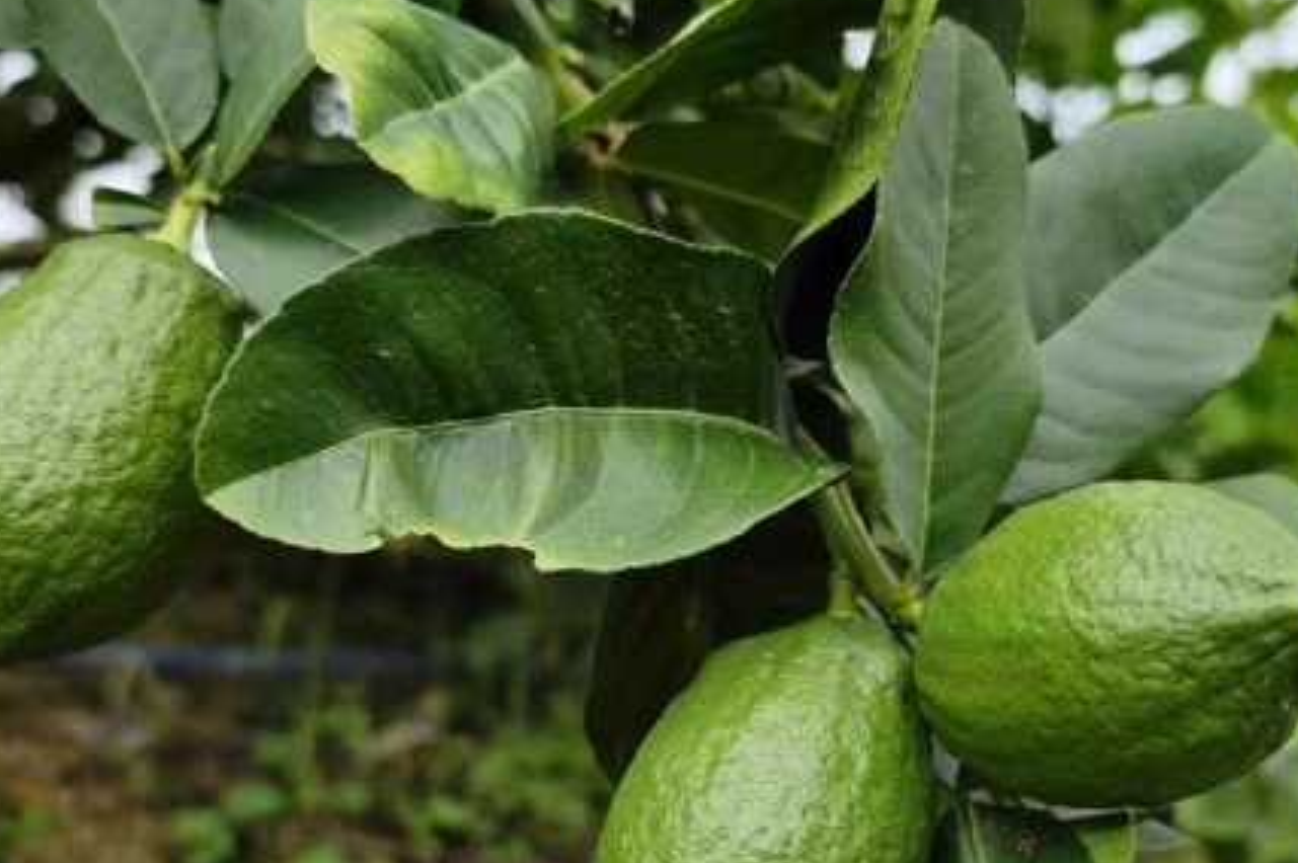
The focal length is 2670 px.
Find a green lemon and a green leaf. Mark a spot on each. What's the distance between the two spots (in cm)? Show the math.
Green lemon: at (761, 846), depth ≈ 40.6 cm
Green leaf: at (509, 399), depth ≈ 42.4 cm
Difference in the image plane ≈ 7.9 cm
Depth difference = 42.4 − 40.6 = 1.8 cm
Total distance = √(difference in the image plane² + depth difference²) = √(7.9² + 1.8²) = 8.1 cm
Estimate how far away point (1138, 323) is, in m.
0.478
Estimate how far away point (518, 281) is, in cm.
41.9
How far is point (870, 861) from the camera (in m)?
0.413
